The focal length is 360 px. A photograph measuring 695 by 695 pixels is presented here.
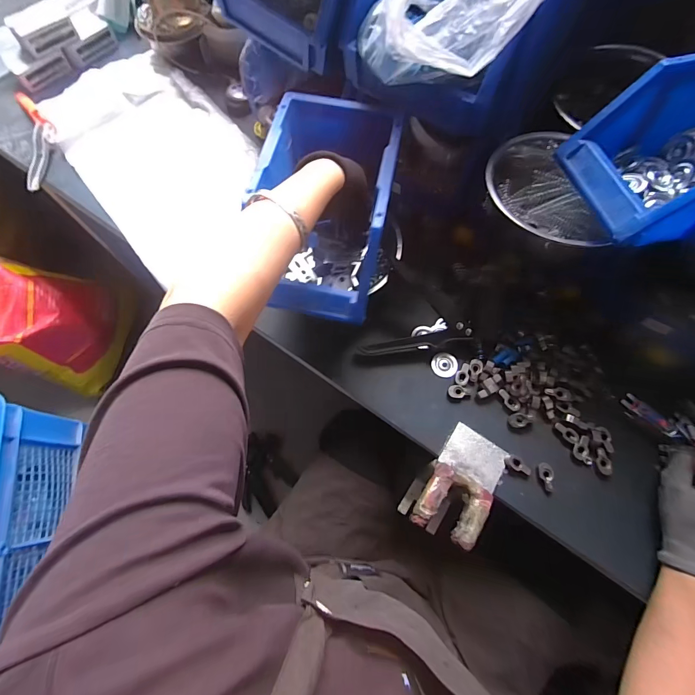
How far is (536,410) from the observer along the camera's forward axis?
0.471 metres

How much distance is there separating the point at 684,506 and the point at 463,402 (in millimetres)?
263

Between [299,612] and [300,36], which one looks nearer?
[299,612]

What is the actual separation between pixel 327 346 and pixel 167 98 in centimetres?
59.4

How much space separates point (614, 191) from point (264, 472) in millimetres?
952

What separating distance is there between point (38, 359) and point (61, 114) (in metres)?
0.562

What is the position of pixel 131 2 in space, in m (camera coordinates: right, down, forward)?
(-0.456, -0.730, 0.757)

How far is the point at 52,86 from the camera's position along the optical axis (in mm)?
714

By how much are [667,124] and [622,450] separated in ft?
1.282

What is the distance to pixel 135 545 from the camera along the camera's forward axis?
16.1cm

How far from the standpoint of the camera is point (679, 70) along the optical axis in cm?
35.6

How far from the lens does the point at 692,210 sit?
1.117 ft

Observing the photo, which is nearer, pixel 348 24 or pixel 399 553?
pixel 348 24

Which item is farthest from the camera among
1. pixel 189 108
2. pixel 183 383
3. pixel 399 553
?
pixel 189 108

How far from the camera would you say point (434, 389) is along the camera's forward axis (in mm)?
501

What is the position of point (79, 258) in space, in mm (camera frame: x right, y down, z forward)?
(-857, -285, 1146)

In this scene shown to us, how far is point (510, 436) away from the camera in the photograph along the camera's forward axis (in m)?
0.478

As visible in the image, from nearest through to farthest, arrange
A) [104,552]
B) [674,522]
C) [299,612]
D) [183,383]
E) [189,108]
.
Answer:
[104,552]
[183,383]
[299,612]
[674,522]
[189,108]

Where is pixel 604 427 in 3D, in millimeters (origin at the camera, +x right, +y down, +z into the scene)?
(342, 107, 477)

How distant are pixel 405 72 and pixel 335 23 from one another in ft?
0.390

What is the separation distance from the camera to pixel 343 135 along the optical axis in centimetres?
56.4

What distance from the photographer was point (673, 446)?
470mm

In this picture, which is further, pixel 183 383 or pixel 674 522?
pixel 674 522
